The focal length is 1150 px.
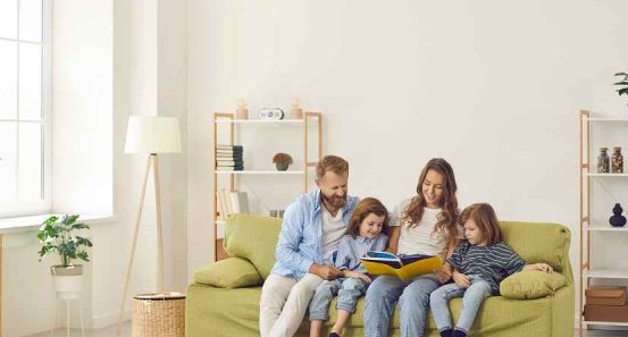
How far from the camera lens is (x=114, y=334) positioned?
7.00 meters

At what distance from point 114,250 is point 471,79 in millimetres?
2531

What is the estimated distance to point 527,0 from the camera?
7167 millimetres

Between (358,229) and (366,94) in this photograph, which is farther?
(366,94)

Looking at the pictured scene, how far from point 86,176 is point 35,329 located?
3.57ft

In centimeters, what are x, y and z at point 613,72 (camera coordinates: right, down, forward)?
(183, -59, 700)

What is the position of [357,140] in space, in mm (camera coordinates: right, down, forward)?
(283, -186, 7539)

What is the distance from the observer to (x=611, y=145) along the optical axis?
23.0 ft

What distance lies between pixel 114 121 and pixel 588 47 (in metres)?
3.02

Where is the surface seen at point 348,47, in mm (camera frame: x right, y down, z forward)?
(224, -797, 7568)

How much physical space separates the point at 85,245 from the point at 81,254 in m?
0.52

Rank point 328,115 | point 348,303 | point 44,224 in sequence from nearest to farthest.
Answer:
point 348,303 → point 44,224 → point 328,115

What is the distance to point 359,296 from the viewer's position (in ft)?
17.5

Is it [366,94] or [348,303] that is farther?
[366,94]

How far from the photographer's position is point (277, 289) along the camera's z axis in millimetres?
5446

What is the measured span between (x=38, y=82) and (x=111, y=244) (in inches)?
44.6

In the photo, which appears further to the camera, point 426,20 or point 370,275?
point 426,20

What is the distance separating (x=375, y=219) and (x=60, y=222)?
1980 millimetres

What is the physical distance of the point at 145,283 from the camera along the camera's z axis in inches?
300

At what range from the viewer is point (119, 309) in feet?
24.6

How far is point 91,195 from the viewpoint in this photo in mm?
7440

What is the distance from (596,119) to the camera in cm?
673

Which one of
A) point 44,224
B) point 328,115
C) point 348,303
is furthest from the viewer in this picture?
point 328,115
